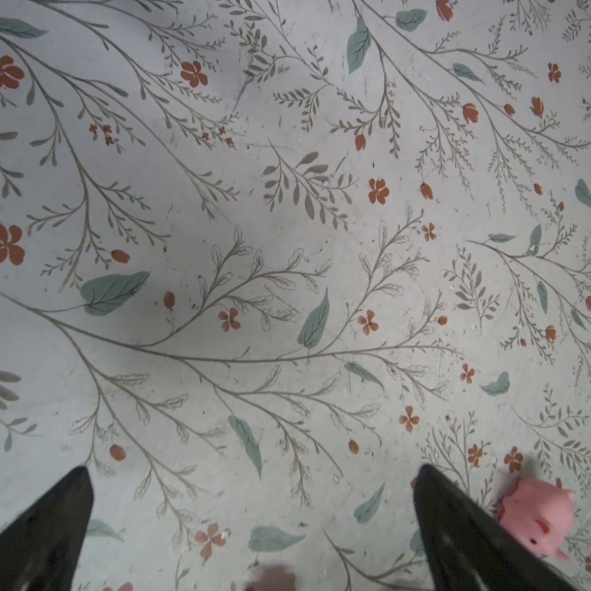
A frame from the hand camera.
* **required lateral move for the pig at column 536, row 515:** right
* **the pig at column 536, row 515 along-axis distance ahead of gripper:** 6.2 cm
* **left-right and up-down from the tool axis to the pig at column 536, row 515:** 17.6 cm right, then 11.7 cm down
